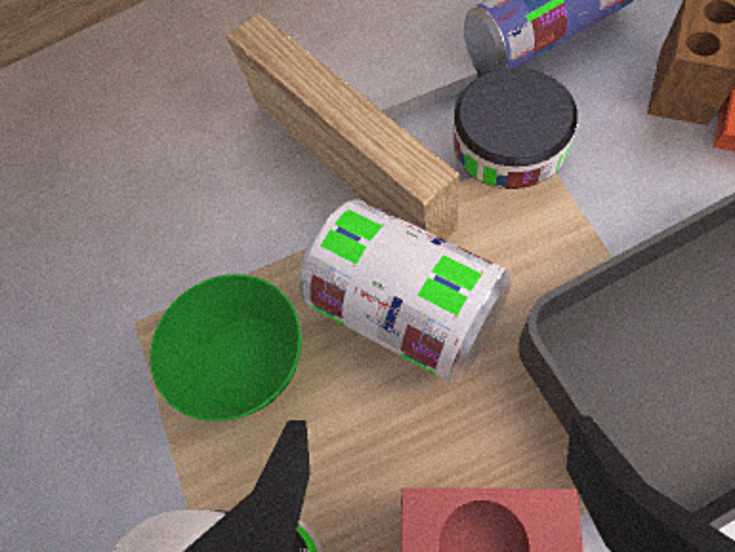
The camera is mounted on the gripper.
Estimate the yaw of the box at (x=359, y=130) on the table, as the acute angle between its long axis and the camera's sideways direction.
Approximately 48 deg

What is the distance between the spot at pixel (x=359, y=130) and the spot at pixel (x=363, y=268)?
Approximately 98 millimeters

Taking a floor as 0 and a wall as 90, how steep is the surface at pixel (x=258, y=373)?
Approximately 0 deg

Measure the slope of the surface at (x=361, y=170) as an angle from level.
Approximately 90 deg

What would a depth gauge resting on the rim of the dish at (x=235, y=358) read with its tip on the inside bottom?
Approximately 38 millimeters

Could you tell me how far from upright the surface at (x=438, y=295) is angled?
Approximately 79 deg

